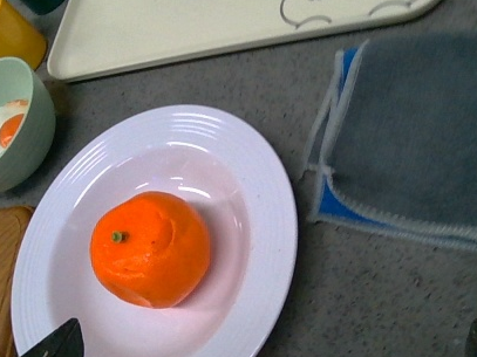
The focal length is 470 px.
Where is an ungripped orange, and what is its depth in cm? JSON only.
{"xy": [150, 256], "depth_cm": 27.0}
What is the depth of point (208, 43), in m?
0.398
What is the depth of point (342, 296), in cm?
27.1
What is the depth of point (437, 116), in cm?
27.2
